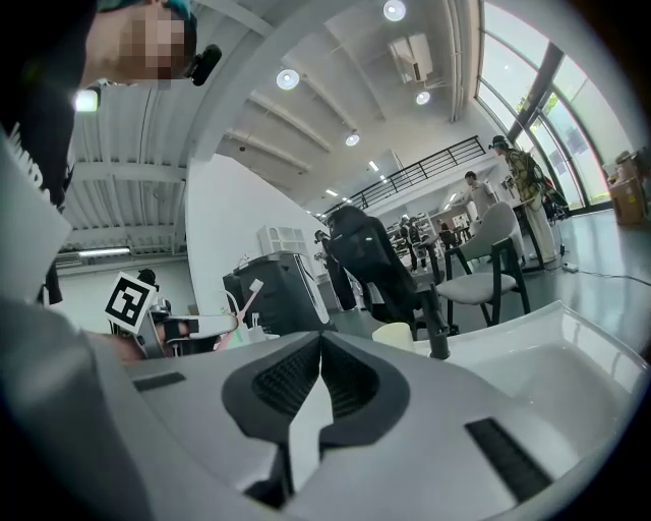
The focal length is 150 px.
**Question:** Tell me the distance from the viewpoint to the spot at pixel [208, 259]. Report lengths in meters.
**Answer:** 1.159

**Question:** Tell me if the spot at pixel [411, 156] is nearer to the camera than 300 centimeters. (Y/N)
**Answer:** N.

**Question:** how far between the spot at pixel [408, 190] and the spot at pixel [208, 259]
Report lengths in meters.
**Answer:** 5.539

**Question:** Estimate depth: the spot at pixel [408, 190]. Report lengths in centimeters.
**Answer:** 450.3

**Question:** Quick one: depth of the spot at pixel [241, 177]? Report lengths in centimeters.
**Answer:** 267.3

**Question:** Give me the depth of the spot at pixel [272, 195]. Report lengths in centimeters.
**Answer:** 318.7

